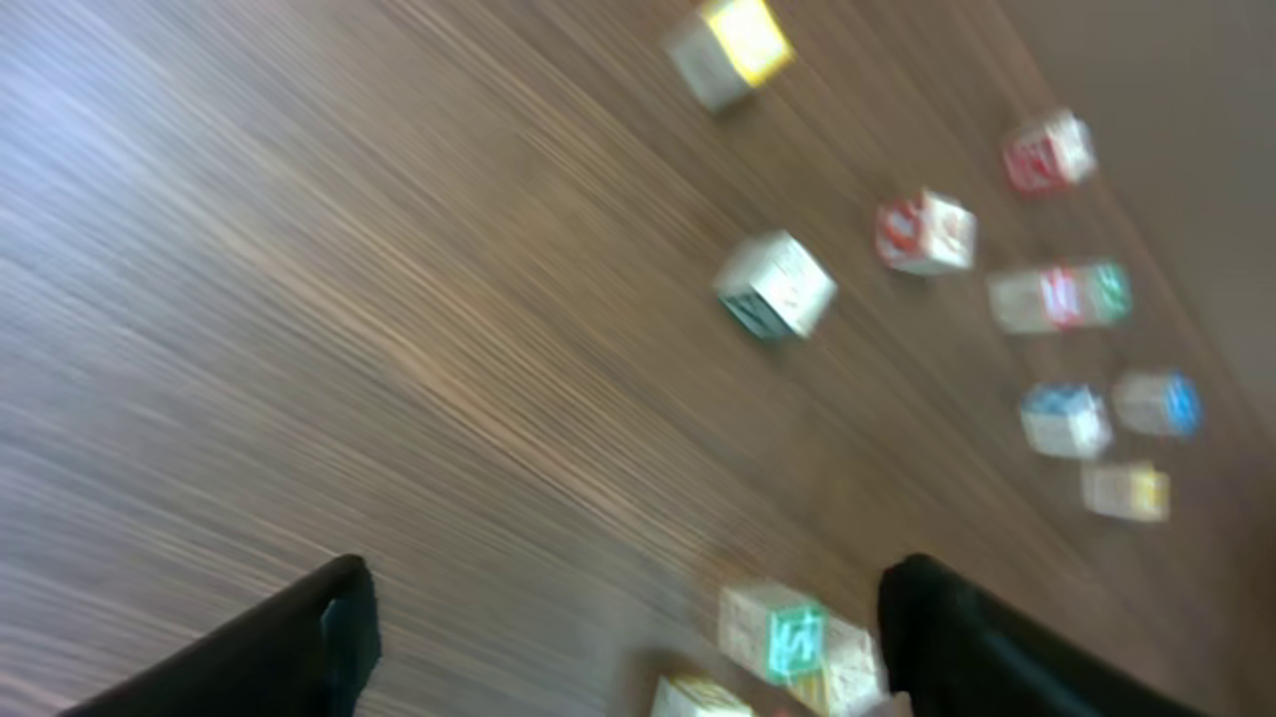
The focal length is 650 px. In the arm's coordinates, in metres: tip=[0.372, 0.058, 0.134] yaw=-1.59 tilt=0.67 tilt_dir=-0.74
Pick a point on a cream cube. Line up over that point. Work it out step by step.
Cream cube: at (778, 289)
Where the gripper would land: (438, 465)
Gap right in the picture ≈ 0.129 m
Gap up in the picture ≈ 0.068 m
Picture right, in the arm's axes = (cos(yaw), sin(yaw)) = (cos(-1.59), sin(-1.59)) = (-0.019, -1.000)
Picture up, in the arm's axes = (-sin(yaw), cos(yaw)) = (1.000, -0.019)
Move = gap right × picture right + gap up × picture up = 0.129 × (-0.019, -1.000) + 0.068 × (1.000, -0.019) = (0.066, -0.130) m
New position = tip + move = (0.372, 0.058) + (0.066, -0.130) = (0.438, -0.072) m
Distance to move = √(0.066² + (-0.130)²) = 0.146 m
Lined up before moving (within 0.02 m)? 0.146 ≥ 0.02, so no
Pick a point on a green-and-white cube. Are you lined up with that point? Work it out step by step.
Green-and-white cube: at (772, 620)
Where the gripper would land: (438, 465)
Gap right in the picture ≈ 0.128 m
Gap up in the picture ≈ -0.066 m
Picture right, in the arm's axes = (cos(yaw), sin(yaw)) = (cos(-1.59), sin(-1.59)) = (-0.019, -1.000)
Picture up, in the arm's axes = (-sin(yaw), cos(yaw)) = (1.000, -0.019)
Move = gap right × picture right + gap up × picture up = 0.128 × (-0.019, -1.000) + (-0.066) × (1.000, -0.019) = (-0.068, -0.127) m
New position = tip + move = (0.372, 0.058) + (-0.068, -0.127) = (0.304, -0.069) m
Distance to move = √((-0.068)² + (-0.127)²) = 0.144 m
Lined up (within 0.02 m)? 0.144 ≥ 0.02, so no
